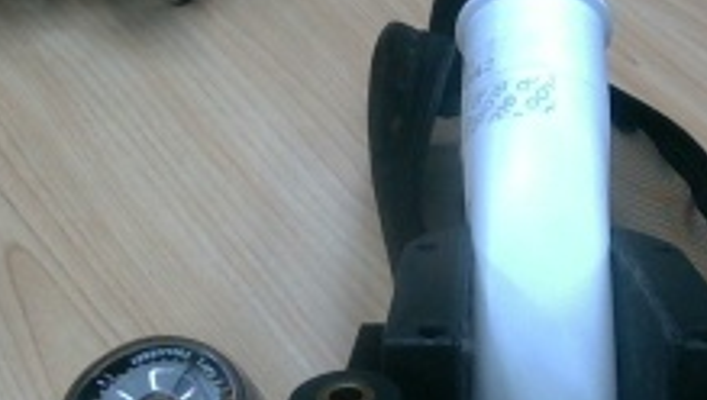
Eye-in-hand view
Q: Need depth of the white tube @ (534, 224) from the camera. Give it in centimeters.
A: 9.8
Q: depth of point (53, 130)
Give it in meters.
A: 0.285
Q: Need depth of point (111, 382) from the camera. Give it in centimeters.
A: 20.4
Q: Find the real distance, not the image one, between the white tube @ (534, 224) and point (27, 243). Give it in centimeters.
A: 20.2
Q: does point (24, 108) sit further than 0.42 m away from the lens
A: no
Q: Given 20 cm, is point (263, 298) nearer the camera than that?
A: no
